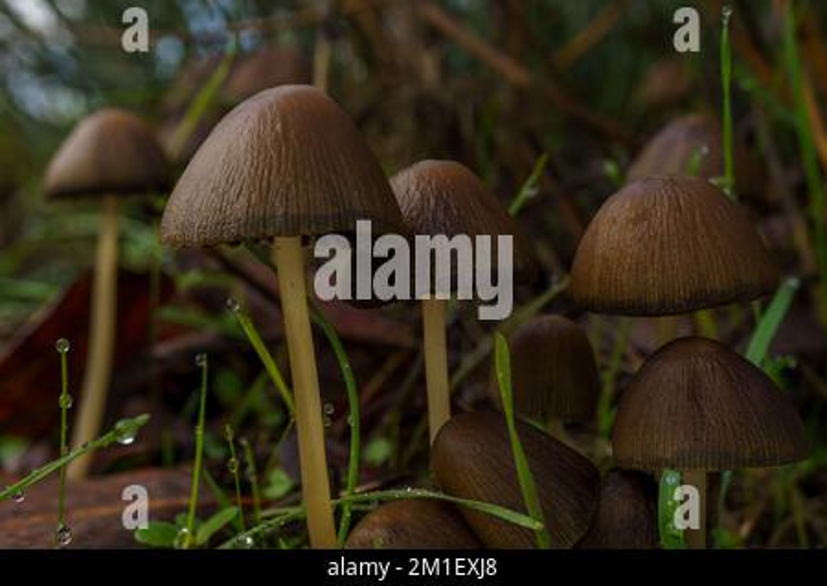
[INFO] camera depth of the spot at pixel [568, 359]: 274 millimetres
[INFO] the tall mushroom located at [287, 204] depth value: 223 millimetres
[INFO] depth of the spot at pixel [232, 190]: 224 millimetres
